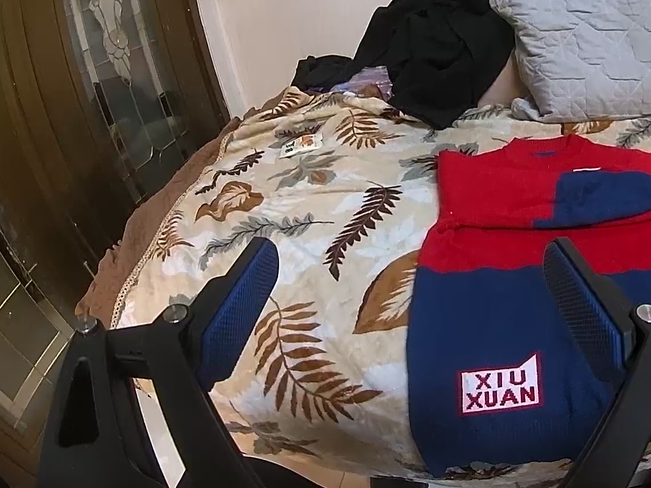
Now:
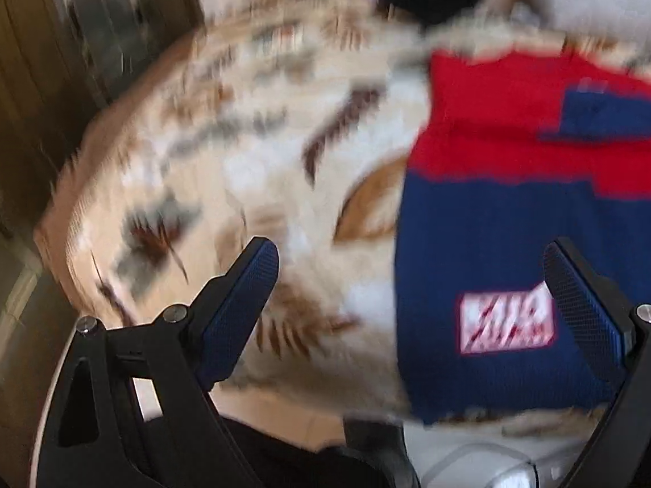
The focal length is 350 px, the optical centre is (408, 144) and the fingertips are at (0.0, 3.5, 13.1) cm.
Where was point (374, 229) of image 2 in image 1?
[390, 318]
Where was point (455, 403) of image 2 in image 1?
[460, 458]
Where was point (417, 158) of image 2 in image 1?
[426, 253]
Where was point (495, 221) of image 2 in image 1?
[494, 304]
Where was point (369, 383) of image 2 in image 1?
[388, 442]
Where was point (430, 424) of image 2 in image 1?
[445, 479]
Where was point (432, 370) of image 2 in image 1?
[438, 430]
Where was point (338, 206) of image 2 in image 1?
[359, 299]
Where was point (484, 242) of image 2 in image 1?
[483, 324]
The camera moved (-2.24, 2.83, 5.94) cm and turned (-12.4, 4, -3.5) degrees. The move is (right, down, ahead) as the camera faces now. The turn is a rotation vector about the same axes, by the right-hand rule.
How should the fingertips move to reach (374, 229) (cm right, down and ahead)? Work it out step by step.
In image 1: (390, 318)
Lens distortion: too large to triangulate
Estimated depth ~ 31.1 cm
Right of the camera ~ -3.1 cm
Down from the camera ~ 7.7 cm
From the fingertips = (right, down, depth) - fingertips = (-3.1, 7.7, 31.1) - (0.0, 3.5, 13.1) = (-3.1, 4.2, 18.0) cm
Is that point where the fingertips would close? no
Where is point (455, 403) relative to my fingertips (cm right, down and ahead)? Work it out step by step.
In image 1: (460, 458)
Lens distortion: too large to triangulate
Estimated depth ~ 21.3 cm
Right of the camera ~ 3.6 cm
Down from the camera ~ 19.9 cm
From the fingertips = (right, down, depth) - fingertips = (3.6, 19.9, 21.3) - (0.0, 3.5, 13.1) = (3.6, 16.4, 8.2) cm
Is that point where the fingertips would close? no
